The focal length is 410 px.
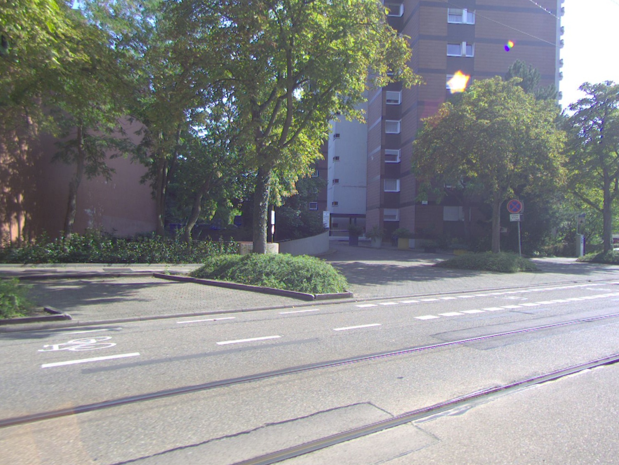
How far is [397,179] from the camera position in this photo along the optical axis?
39481 mm

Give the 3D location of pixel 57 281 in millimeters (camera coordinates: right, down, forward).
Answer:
(-6452, 1212, 10147)

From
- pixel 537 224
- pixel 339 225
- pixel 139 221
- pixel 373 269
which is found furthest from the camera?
pixel 339 225

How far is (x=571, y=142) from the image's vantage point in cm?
2556

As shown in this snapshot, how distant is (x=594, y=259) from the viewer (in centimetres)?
2481

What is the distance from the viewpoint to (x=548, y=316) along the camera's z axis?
7715 mm

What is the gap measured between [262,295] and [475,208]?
3136 centimetres

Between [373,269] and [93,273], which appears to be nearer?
[93,273]

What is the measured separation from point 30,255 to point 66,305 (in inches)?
330

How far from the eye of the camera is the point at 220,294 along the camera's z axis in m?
9.45

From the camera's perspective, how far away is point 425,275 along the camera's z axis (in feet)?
46.9

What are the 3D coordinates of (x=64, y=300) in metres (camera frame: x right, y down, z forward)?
(-5.00, 1.34, 8.11)

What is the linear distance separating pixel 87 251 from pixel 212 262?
17.4 feet

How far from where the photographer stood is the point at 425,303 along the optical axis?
899 centimetres

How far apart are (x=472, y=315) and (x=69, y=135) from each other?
61.7 feet

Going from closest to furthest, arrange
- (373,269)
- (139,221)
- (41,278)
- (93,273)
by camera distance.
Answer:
(41,278)
(93,273)
(373,269)
(139,221)

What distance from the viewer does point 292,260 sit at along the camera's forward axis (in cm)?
1149

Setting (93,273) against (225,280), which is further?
(93,273)

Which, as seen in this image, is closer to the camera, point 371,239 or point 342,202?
point 371,239

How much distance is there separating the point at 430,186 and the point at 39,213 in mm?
24200

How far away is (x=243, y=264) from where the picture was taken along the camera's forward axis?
1195cm

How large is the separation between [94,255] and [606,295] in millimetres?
16141

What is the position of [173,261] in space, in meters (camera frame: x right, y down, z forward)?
(-5.40, 1.09, 15.94)
